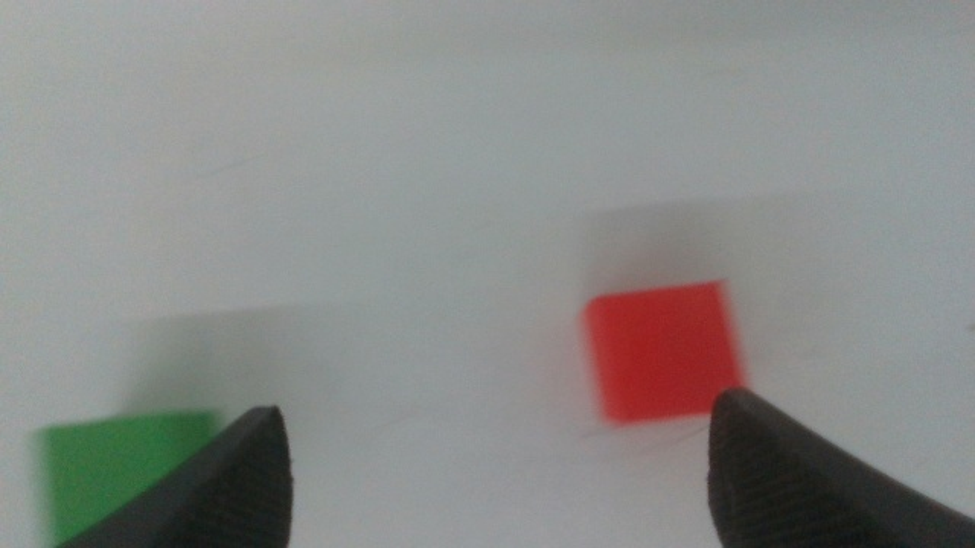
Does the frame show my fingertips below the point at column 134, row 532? no
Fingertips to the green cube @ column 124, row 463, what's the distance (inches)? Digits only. 7.7
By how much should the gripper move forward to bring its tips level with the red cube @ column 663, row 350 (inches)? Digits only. 4.7
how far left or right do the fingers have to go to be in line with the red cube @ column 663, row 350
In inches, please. right by 2.3
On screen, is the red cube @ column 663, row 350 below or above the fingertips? above
